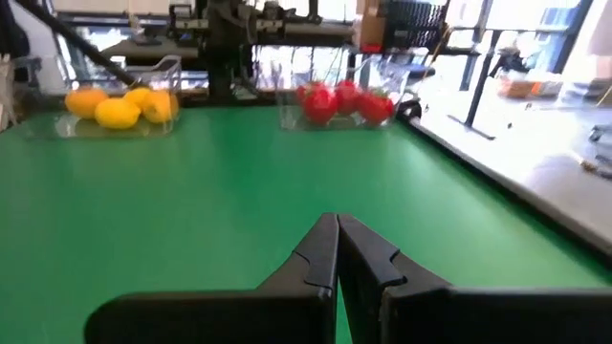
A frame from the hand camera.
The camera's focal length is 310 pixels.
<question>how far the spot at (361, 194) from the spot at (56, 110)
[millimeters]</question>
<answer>Roughly 615 millimeters</answer>
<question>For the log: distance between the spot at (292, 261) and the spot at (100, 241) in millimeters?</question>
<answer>Roughly 308 millimeters</answer>
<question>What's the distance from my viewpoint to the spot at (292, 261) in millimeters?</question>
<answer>Roughly 68 millimeters</answer>
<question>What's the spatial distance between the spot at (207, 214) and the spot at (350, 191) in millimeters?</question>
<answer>Roughly 179 millimeters</answer>
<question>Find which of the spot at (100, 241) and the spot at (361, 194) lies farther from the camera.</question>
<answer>The spot at (361, 194)</answer>
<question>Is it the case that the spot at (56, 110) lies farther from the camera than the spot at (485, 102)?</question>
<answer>No</answer>
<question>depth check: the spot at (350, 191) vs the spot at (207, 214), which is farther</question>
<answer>The spot at (350, 191)</answer>
